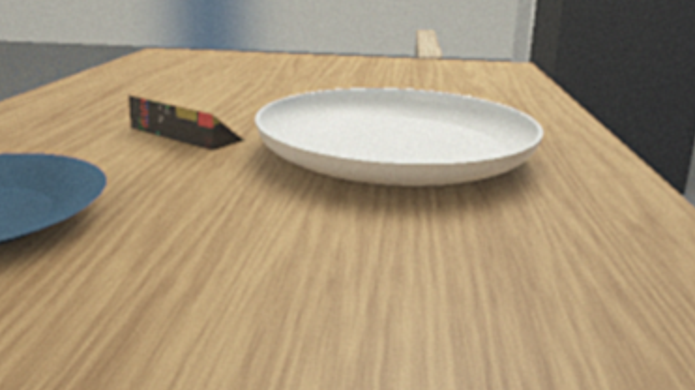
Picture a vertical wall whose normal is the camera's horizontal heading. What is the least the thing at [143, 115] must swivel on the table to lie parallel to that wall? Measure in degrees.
34

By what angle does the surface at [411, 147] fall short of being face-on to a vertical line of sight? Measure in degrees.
0

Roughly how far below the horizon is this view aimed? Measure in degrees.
22

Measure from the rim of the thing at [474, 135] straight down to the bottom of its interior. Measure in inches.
1.1

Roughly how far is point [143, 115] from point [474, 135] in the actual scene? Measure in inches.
14.0

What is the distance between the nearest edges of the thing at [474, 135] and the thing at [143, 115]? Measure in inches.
1.2

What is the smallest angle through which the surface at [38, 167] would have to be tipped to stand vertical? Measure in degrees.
66

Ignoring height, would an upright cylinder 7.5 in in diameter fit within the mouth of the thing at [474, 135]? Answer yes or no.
Yes.

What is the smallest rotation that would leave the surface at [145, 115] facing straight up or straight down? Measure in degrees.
90

